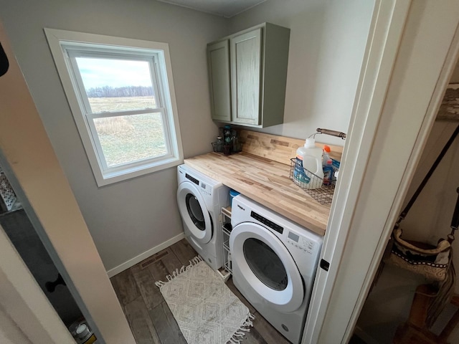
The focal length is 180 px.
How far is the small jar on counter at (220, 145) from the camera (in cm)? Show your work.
Edges: (219, 135), (219, 152)
True size ≈ 18.8 cm
Size in pixels = 152 - 135 = 17 px
Depth = focal length × true size / size in pixels = 180 × 18.8 / 17 = 199.1 cm
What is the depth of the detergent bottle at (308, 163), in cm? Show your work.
Edges: (309, 137), (309, 189)
True size ≈ 35.1 cm
Size in pixels = 189 - 137 = 52 px
Depth = focal length × true size / size in pixels = 180 × 35.1 / 52 = 121.5 cm
